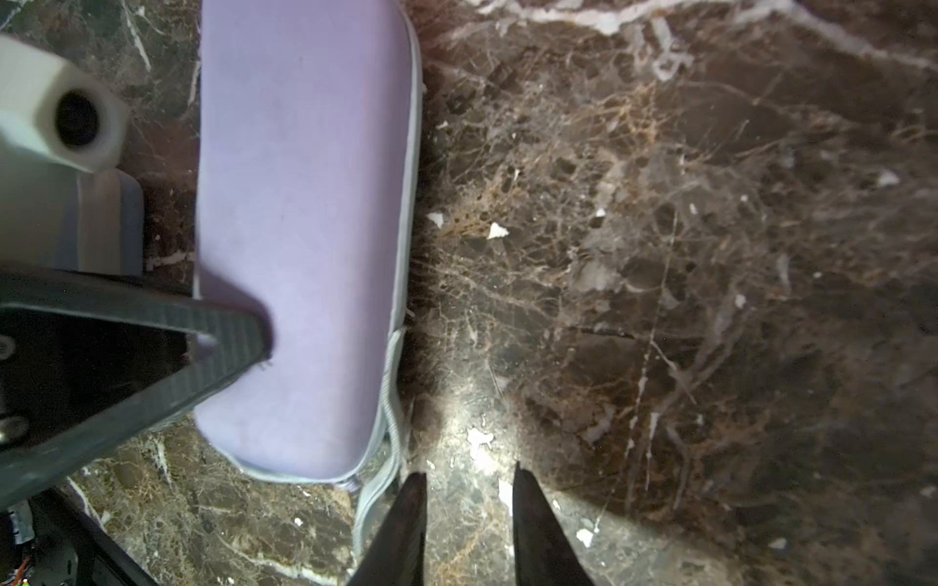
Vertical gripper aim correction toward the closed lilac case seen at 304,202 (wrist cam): Up
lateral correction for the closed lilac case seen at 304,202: Left: 5.7 centimeters
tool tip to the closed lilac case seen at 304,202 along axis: 5.5 centimeters
